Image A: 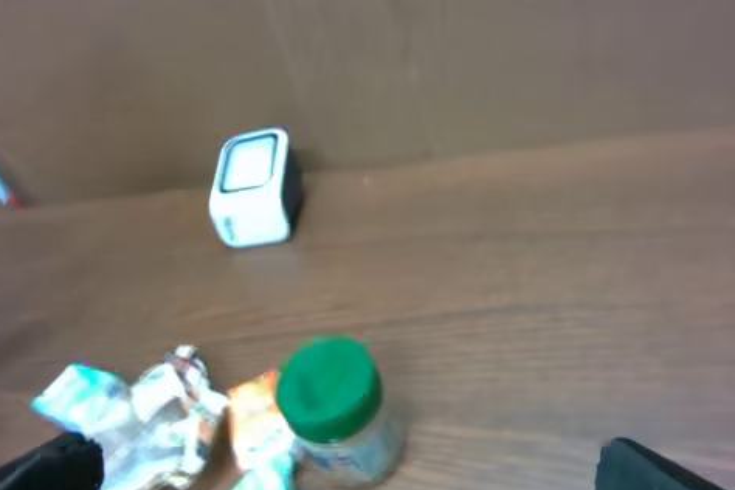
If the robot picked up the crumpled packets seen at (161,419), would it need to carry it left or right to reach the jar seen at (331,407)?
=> right
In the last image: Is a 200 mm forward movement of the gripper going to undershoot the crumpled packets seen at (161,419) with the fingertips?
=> Yes.
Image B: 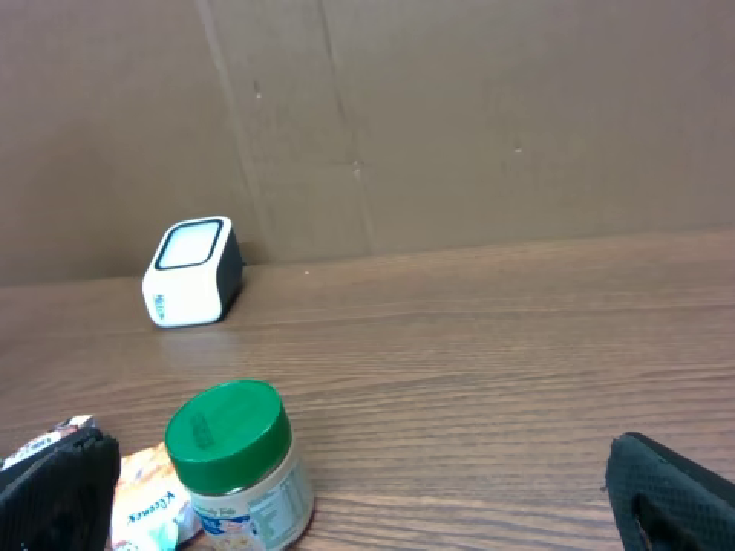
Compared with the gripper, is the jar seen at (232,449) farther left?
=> Yes.
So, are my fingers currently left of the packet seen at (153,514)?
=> No.
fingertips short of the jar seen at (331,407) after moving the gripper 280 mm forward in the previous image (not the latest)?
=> No.
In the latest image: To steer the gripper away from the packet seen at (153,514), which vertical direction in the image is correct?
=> up
